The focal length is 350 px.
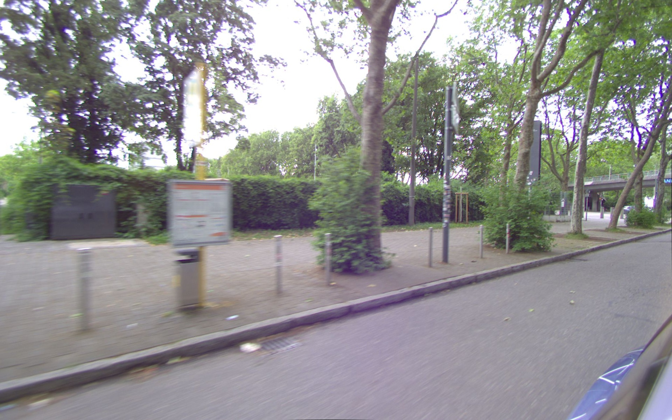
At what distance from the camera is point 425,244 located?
11.7m

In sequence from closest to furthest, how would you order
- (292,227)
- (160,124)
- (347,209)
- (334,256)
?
1. (334,256)
2. (347,209)
3. (292,227)
4. (160,124)

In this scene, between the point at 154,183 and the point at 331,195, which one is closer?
the point at 331,195

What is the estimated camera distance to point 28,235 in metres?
10.2

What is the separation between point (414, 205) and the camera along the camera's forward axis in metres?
19.7

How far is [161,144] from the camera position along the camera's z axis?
1034 inches

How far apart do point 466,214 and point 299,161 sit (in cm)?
5062

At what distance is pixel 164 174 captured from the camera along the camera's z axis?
40.3ft

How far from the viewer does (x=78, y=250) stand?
8771mm

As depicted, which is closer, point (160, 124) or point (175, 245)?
point (175, 245)

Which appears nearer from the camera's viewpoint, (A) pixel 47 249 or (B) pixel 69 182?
(A) pixel 47 249

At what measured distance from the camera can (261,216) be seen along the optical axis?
14904 mm

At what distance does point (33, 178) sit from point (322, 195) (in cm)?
896

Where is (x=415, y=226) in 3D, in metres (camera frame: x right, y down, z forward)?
(4.48, 1.07, 18.59)

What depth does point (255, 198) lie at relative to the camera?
14413mm

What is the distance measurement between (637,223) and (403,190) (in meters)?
19.3

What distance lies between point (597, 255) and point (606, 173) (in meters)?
83.4

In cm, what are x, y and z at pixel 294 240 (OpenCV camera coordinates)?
(-126, 115, 1194)

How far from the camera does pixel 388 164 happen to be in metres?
33.5

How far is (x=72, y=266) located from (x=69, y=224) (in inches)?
170

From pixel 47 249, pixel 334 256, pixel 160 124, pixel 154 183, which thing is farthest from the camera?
pixel 160 124

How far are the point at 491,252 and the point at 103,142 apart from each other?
76.4 feet

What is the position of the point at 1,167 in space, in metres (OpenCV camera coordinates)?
(-45.75, -5.16, 48.15)
